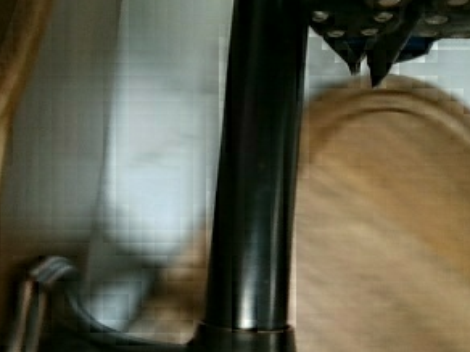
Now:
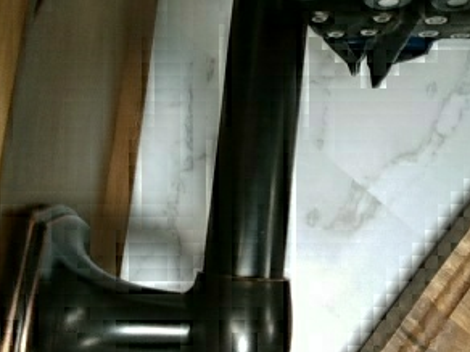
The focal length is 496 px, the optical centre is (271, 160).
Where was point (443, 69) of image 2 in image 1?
[193, 69]
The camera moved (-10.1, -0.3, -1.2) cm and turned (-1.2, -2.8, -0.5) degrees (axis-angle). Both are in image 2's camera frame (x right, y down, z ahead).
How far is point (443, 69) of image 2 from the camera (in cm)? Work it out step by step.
In image 1: (193, 69)
Lens distortion: small
Corrected for the turn = (193, 69) rotated by (1.2, 2.8, 0.5) degrees = (218, 58)
Shift in x = 218 - 443 = -225 px
Pixels from centre = 218 - 271 = -53 px
Depth = (focal length · move right - pixels from centre · move ahead) / shift = (496 · (-10.1) - (-53) · (-1.2)) / (-225) = (-5009.6 - 63.6) / (-225) = -5073.2 / (-225) = 22.5 cm
